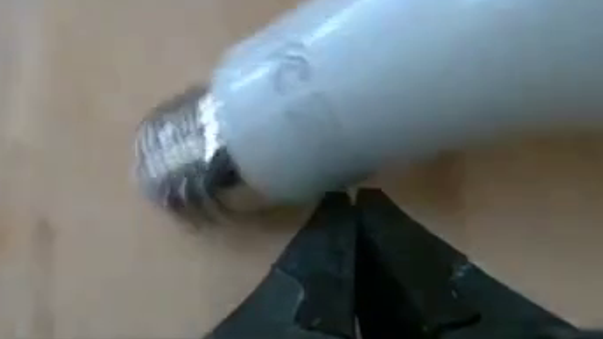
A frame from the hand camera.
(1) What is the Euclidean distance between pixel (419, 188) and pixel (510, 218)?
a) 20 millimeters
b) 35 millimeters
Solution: a)
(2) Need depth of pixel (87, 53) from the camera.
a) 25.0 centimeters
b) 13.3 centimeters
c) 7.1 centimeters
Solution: b)
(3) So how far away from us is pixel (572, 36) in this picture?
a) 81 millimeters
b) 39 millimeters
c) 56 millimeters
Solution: a)
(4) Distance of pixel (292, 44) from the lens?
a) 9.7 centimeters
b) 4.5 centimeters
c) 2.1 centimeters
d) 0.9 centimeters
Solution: a)
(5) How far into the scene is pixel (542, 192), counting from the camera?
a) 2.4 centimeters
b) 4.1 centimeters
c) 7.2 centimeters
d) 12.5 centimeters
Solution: d)
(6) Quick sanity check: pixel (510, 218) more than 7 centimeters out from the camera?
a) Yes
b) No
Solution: a)
